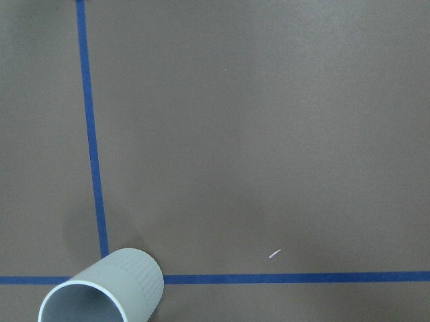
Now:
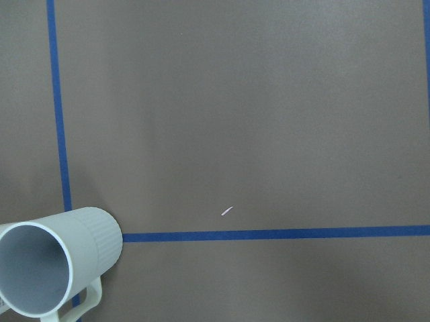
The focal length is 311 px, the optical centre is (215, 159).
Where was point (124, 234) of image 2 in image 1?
[165, 275]
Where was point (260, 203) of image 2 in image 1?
[309, 246]
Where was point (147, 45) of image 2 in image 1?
[188, 81]
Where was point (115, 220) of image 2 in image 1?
[155, 261]
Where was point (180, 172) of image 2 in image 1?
[224, 212]
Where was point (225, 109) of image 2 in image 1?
[272, 149]
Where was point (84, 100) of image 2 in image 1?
[121, 137]
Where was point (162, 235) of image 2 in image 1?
[206, 278]
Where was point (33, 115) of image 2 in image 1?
[65, 152]
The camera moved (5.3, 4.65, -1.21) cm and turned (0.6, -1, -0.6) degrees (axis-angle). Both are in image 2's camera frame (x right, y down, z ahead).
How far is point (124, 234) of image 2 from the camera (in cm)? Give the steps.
Same point in image 1: (165, 275)
Lens distortion: small
With the camera's turn undone = (165, 275) rotated by (-0.6, 1, 0.6) degrees = (169, 278)
Parallax in x = 169 - 124 = 45 px
Pixels from centre = 169 - 215 = -46 px
Depth = (focal length * move right - pixels from centre * move ahead) / parallax = (311 * 5.3 - (-46) * (-1.21)) / 45 = (1648.3 - 55.66) / 45 = 1592.64 / 45 = 35.4 cm
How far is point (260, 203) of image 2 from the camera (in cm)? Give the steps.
Same point in image 1: (309, 246)
Lens distortion: small
With the camera's turn undone = (309, 246) rotated by (-0.6, 1, 0.6) degrees = (314, 251)
Parallax in x = 314 - 260 = 54 px
Pixels from centre = 314 - 215 = 99 px
Depth = (focal length * move right - pixels from centre * move ahead) / parallax = (311 * 5.3 - 99 * (-1.21)) / 54 = (1648.3 - (-119.79)) / 54 = 1768.09 / 54 = 32.7 cm
